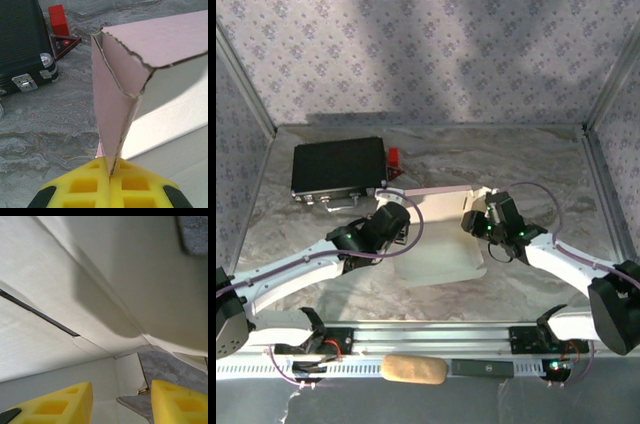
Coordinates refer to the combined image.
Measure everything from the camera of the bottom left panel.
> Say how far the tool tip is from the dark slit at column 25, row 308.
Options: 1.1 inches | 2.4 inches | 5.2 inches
2.4 inches
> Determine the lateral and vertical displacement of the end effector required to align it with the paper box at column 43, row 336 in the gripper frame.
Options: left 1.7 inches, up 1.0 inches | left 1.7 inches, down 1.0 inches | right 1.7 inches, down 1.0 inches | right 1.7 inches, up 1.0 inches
left 1.7 inches, up 1.0 inches
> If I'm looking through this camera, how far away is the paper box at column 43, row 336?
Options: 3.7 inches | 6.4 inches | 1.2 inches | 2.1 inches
3.7 inches
